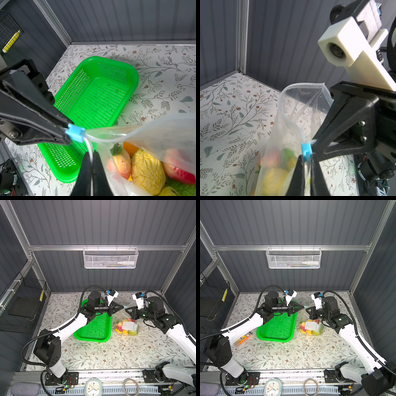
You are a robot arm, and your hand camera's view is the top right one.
What's the depth of the zipper at (305,151) in this frame?
A) 4.5 centimeters B) 2.2 centimeters C) 9.2 centimeters
-> C
I'm trying to tell which is farther from the camera, pixel (244,51) or pixel (224,40).
A) pixel (244,51) B) pixel (224,40)
-> A
I'd like the distance from the camera to pixel (298,167).
A) 15.3 centimeters B) 7.7 centimeters
-> B
Is pixel (311,13) in excess of 20 centimeters from the lens?
A) No B) Yes
-> B
How far into the scene is pixel (324,184), counting from the camera?
A) 1.7 centimeters B) 6.2 centimeters C) 3.3 centimeters D) 0.9 centimeters
-> B
